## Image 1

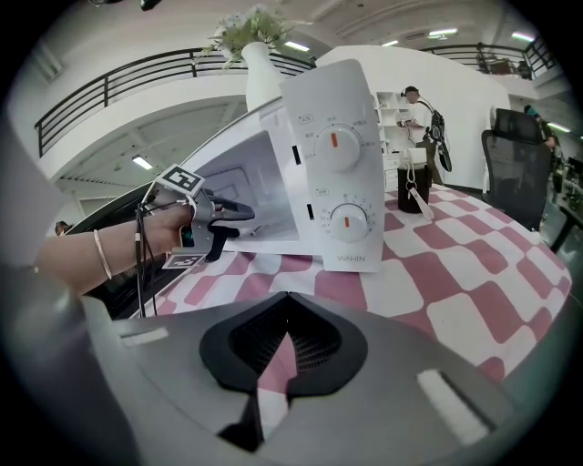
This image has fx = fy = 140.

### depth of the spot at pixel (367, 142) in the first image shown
10.1 cm from the camera.

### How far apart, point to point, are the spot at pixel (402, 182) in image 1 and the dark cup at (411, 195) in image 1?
Roughly 3.8 cm.

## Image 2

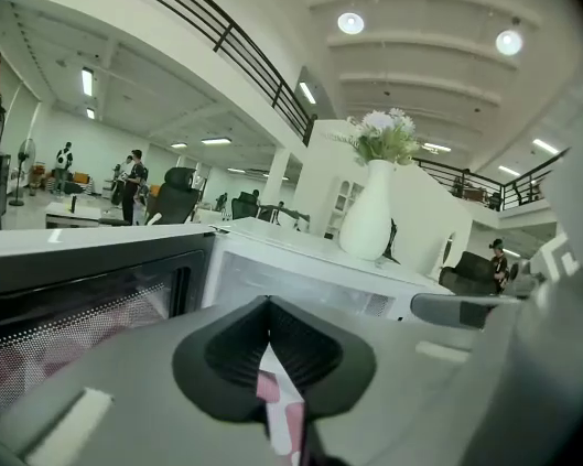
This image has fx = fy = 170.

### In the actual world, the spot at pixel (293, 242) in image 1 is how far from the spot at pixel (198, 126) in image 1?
Around 326.6 cm, point to point.

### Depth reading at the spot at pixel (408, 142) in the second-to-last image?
About 201.0 cm.

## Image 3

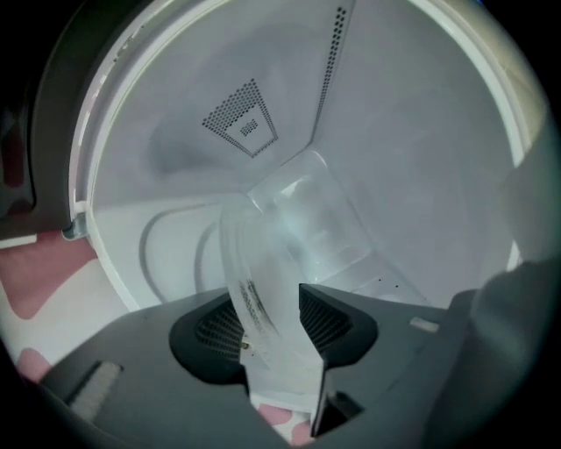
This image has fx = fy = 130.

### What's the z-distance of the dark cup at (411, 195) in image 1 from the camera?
The depth is 26.6 cm.

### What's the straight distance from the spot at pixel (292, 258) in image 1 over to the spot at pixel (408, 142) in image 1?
Straight line: 342.5 cm.

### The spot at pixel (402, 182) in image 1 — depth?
I'd say 27.6 cm.

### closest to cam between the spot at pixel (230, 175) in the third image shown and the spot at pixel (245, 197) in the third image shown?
The spot at pixel (230, 175) in the third image shown is closer to the camera.

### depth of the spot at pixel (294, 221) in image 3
Roughly 28.7 cm from the viewpoint.

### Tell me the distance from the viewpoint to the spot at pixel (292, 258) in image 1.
Roughly 27.6 cm.

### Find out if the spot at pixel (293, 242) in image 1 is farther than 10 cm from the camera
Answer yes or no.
yes

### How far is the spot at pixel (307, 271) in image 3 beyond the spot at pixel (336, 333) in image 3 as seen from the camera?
About 24.4 cm.

